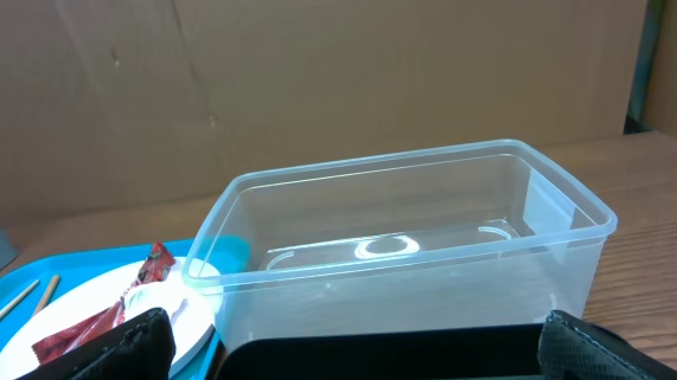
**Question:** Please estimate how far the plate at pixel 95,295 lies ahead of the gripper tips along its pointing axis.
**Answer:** 241 millimeters

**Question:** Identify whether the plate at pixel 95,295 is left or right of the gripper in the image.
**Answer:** left

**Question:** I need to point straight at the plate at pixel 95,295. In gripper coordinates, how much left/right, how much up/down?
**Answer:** left by 271 millimeters, down by 194 millimeters

